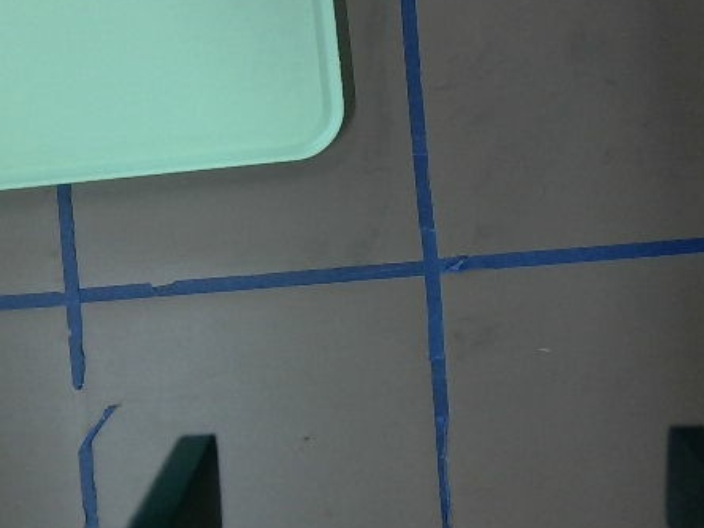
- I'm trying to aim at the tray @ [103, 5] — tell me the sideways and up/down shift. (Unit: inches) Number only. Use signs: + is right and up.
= (-7.9, +5.6)
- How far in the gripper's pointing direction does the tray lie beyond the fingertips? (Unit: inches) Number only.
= 13.6
